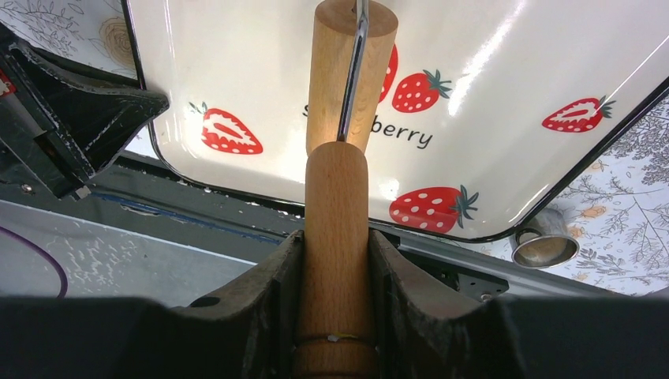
What depth would a depth sensor at the camera report for point (397,274)? (in meters)
Answer: About 0.092m
What depth would a depth sensor at the camera report for point (469,194)? (in meters)
Answer: About 0.331m
What depth would a depth sensor at the camera report for point (535,114)? (in meters)
Answer: About 0.262m
What depth would a depth sensor at the camera report for point (91,284)? (in meters)
Answer: About 0.555m
What depth would a depth sensor at the camera report for point (468,200)? (in meters)
Answer: About 0.337m
What depth would a depth sensor at the camera report for point (185,89)? (in meters)
Answer: About 0.268m
Distance from point (535,114) to point (469,194)? (in meters)
Answer: About 0.096m
Find the depth of point (404,81). (in meters)
Answer: About 0.251m
